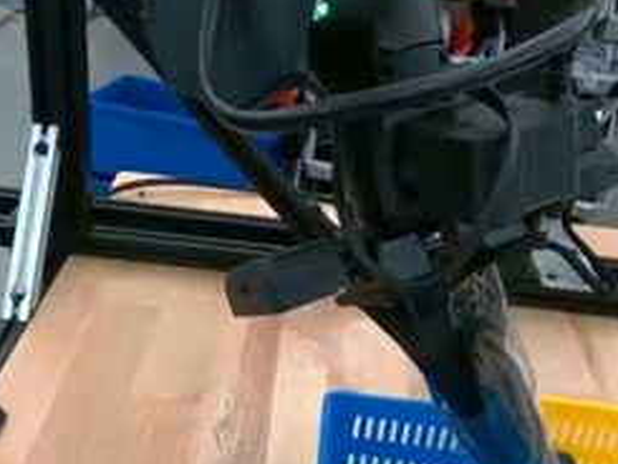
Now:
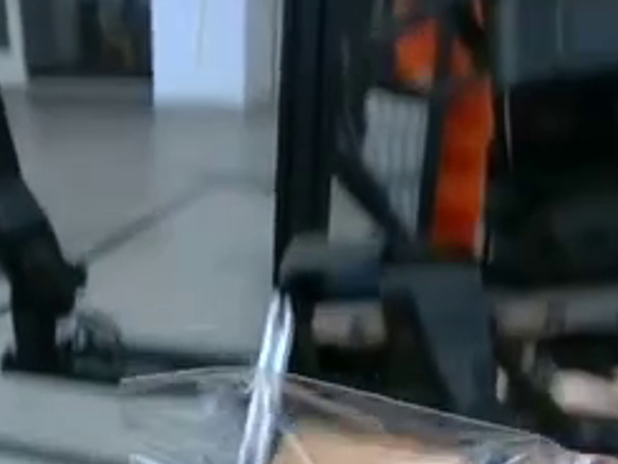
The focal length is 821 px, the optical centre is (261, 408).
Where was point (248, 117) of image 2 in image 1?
out of view
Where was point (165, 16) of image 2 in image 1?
out of view
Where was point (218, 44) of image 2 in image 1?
out of view
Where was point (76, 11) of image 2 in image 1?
out of view
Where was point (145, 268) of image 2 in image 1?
out of view
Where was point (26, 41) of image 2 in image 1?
out of view
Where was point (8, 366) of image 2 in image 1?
out of view
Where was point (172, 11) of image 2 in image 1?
out of view
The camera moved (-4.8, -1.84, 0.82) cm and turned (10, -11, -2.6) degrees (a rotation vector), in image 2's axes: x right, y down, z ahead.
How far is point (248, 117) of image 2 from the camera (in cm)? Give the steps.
Same point in image 1: out of view, so can't triangulate
Depth by eye ~ 491.7 cm
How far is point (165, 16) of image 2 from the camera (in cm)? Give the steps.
Same point in image 1: out of view, so can't triangulate
Depth by eye ~ 475.6 cm
